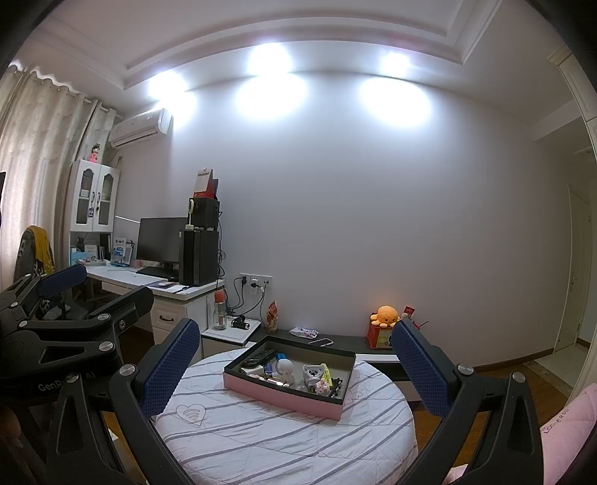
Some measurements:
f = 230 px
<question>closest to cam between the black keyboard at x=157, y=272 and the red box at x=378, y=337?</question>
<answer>The red box.</answer>
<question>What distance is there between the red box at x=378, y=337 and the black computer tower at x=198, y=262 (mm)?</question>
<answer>1257 mm.</answer>
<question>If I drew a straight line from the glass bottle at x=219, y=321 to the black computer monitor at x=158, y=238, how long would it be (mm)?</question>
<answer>841 mm.</answer>
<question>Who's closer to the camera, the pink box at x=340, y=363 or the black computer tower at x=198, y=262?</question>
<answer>The pink box.</answer>
